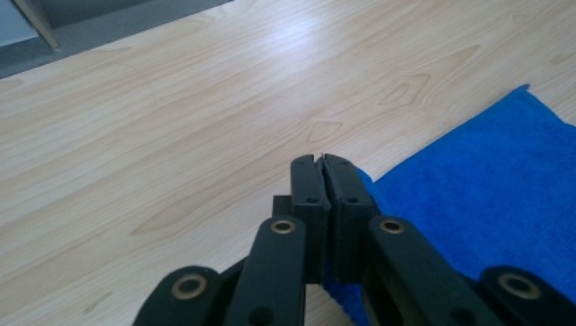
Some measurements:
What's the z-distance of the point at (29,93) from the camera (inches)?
9.0 inches
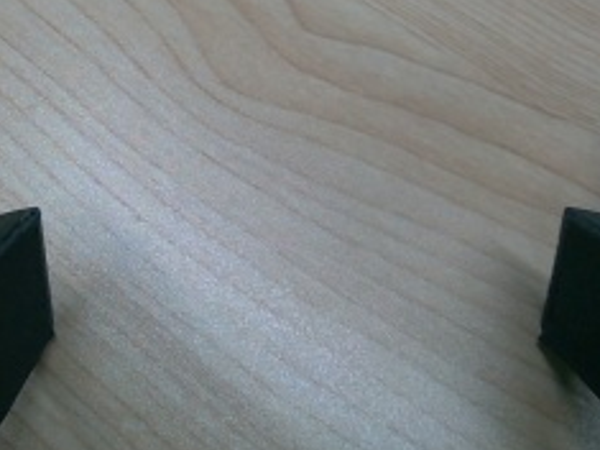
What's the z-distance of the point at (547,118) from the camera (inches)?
4.9 inches
